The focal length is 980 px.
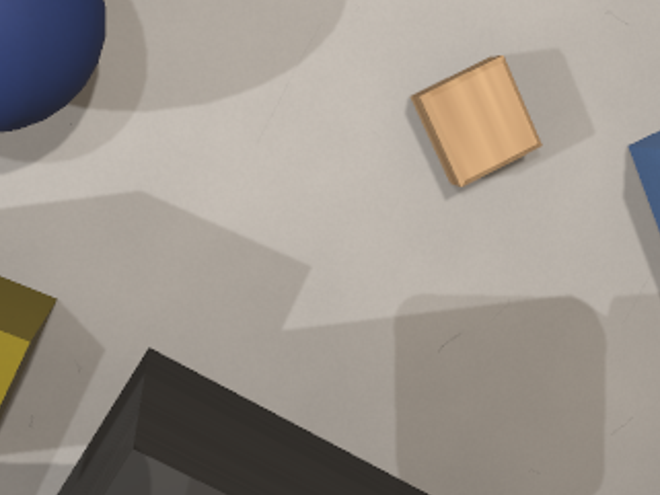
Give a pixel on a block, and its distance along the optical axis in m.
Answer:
(475, 120), 0.189 m

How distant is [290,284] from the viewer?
200mm

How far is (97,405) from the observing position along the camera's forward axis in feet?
0.652

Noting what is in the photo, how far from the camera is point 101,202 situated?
0.633ft

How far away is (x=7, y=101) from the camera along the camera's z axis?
0.515 ft

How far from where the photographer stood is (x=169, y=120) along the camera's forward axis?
192 millimetres

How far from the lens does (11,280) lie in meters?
0.193
